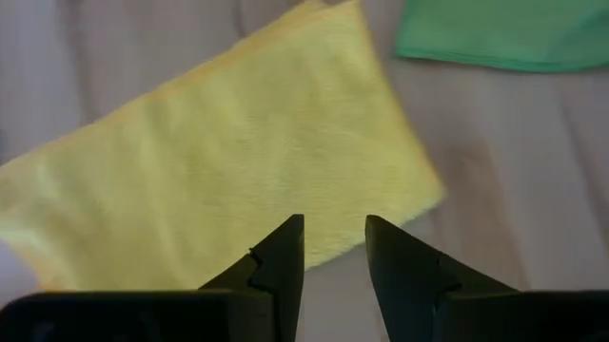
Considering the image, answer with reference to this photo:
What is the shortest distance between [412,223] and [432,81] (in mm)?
87

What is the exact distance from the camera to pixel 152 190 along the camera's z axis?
207 millimetres

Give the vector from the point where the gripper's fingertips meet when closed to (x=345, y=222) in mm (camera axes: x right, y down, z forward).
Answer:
(13, 10, 77)

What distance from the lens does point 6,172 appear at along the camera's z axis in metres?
0.226

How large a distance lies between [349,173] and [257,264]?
0.418 ft

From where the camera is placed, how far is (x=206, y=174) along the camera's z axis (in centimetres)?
20.3

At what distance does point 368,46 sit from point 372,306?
15.9cm

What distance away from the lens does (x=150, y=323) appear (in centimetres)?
3.6

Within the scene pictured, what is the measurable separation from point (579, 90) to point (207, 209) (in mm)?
233

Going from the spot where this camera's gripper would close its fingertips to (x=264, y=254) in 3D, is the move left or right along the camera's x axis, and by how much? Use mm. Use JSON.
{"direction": "left", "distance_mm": 21}

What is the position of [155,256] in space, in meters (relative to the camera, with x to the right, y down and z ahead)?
(-0.101, 0.055, 0.204)

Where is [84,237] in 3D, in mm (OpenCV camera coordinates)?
(-156, 44, 213)

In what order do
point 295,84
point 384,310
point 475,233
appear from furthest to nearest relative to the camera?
1. point 295,84
2. point 475,233
3. point 384,310

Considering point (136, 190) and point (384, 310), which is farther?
point (136, 190)

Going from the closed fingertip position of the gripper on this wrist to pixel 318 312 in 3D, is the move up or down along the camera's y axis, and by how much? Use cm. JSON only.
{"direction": "down", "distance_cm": 6.5}

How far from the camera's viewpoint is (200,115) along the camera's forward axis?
0.206 metres

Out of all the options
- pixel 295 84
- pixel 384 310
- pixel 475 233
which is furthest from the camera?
pixel 295 84

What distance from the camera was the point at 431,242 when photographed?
17.9 centimetres

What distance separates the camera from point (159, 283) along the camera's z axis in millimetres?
202

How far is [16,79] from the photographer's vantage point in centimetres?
23.1

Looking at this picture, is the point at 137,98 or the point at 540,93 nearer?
the point at 540,93

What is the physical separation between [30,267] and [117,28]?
0.598 ft

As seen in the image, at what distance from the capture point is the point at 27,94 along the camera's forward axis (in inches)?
9.01

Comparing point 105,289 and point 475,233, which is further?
point 105,289

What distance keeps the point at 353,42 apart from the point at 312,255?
13.4 centimetres

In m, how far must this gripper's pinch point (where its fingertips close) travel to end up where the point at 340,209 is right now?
0.079

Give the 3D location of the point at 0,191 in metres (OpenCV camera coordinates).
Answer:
(-0.226, 0.013, 0.225)
